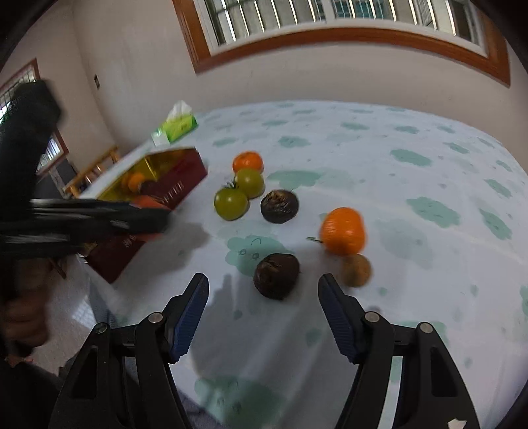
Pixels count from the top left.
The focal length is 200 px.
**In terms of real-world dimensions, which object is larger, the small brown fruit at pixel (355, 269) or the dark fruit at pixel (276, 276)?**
The dark fruit.

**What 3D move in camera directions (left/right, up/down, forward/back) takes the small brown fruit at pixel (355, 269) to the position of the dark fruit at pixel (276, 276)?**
5.5cm left; 0.5cm down; 1.2cm forward.

